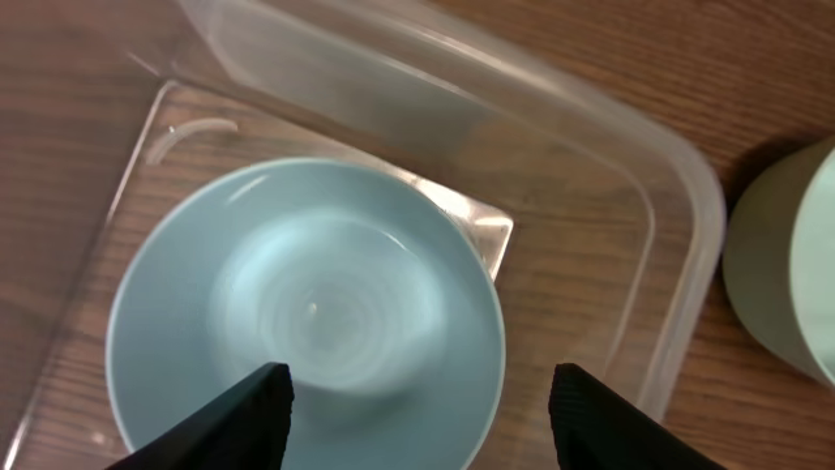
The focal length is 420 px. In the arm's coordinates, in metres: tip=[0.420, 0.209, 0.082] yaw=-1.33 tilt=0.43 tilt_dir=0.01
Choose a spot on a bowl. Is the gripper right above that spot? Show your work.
Bowl: at (308, 269)
Spot straight below the gripper: (395, 323)
Error right in the image: about -0.033 m
Error up in the image: about 0.020 m
Image right, in the arm's axes = (cos(yaw), sin(yaw)) = (cos(-1.33), sin(-1.33)) = (0.238, -0.971)
Image up, in the arm's axes = (-sin(yaw), cos(yaw)) = (0.971, 0.238)
Move = error right * image right + error up * image up = -0.033 * (0.238, -0.971) + 0.020 * (0.971, 0.238) = (0.012, 0.037) m
Target = tip + move = (0.420, 0.209) + (0.012, 0.037) = (0.432, 0.246) m
Length of the move = sqrt(0.012^2 + 0.037^2) = 0.039 m
Lined up (within 0.02 m)? 0.039 >= 0.02, so no
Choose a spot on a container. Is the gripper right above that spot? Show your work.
Container: at (358, 78)
Spot straight below the gripper: (395, 323)
Error right in the image: about -0.016 m
Error up in the image: about 0.099 m
Image right, in the arm's axes = (cos(yaw), sin(yaw)) = (cos(-1.33), sin(-1.33)) = (0.238, -0.971)
Image up, in the arm's axes = (-sin(yaw), cos(yaw)) = (0.971, 0.238)
Move = error right * image right + error up * image up = -0.016 * (0.238, -0.971) + 0.099 * (0.971, 0.238) = (0.092, 0.039) m
Target = tip + move = (0.420, 0.209) + (0.092, 0.039) = (0.512, 0.248) m
Length of the move = sqrt(0.092^2 + 0.039^2) = 0.100 m
Lined up (within 0.02 m)? 0.100 >= 0.02, so no
